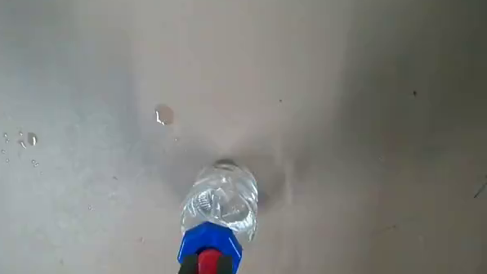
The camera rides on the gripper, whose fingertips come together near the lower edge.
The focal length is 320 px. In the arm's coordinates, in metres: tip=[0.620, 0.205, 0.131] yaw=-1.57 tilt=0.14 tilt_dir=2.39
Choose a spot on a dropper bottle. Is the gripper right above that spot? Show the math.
Dropper bottle: at (219, 199)
Going straight down, the gripper lands at: (213, 253)
Gap right in the picture ~ -0.002 m
Gap up in the picture ~ 0.015 m
Picture right, in the arm's axes = (cos(yaw), sin(yaw)) = (cos(-1.57), sin(-1.57)) = (0.001, -1.000)
Picture up, in the arm's axes = (-sin(yaw), cos(yaw)) = (1.000, 0.001)
Move = gap right * picture right + gap up * picture up = -0.002 * (0.001, -1.000) + 0.015 * (1.000, 0.001) = (0.015, 0.002) m
Target = tip + move = (0.620, 0.205) + (0.015, 0.002) = (0.635, 0.207) m
Length of the move = sqrt(0.015**2 + 0.002**2) = 0.015 m
Lined up (within 0.02 m)? 0.015 < 0.02, so yes
